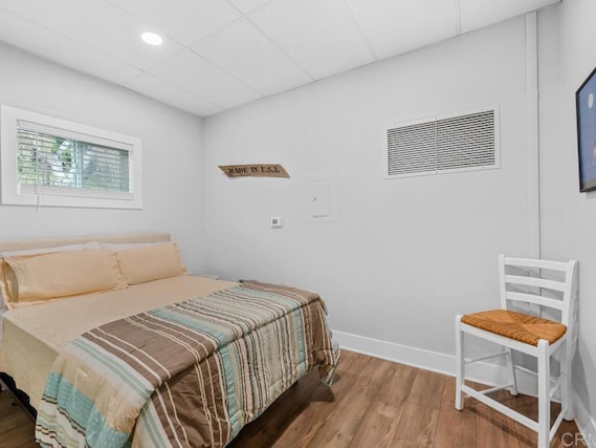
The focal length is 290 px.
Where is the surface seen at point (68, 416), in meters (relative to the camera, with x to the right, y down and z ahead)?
(-0.94, 0.79, 1.16)

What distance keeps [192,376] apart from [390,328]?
1847mm

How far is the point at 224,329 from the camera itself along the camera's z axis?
4.75ft

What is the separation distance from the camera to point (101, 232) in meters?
2.71

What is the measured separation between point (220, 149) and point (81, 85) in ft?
4.79

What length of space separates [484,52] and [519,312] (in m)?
1.86

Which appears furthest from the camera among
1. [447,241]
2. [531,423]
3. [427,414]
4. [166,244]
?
[166,244]

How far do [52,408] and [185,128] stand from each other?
3036 millimetres

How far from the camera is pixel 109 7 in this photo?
182 centimetres

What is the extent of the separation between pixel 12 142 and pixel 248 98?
2.09 metres

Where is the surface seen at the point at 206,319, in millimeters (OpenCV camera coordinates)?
(-506, 527, 1589)

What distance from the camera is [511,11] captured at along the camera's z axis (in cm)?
198

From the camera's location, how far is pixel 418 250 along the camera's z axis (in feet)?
7.87

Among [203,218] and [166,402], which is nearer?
[166,402]

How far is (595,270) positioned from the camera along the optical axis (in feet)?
4.94

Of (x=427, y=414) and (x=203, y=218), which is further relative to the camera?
(x=203, y=218)

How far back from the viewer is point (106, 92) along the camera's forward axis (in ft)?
9.03

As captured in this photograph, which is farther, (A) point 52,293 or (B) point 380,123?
(B) point 380,123

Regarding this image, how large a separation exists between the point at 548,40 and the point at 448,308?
195cm

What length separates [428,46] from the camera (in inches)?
92.5

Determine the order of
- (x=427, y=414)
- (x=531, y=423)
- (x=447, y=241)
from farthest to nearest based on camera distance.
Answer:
(x=447, y=241) → (x=427, y=414) → (x=531, y=423)

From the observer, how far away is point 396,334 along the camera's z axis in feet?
8.26

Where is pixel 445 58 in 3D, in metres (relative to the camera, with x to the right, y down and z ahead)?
(1.14, -1.28, 2.28)
